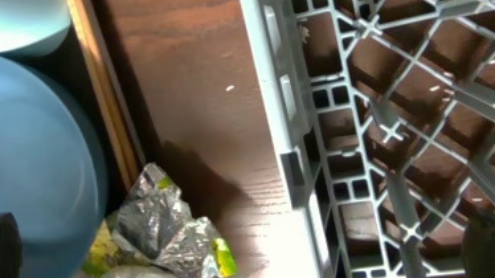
Straight-line range from the fingertips to the large square grey plastic rack @ 461,53: 24.5 centimeters.
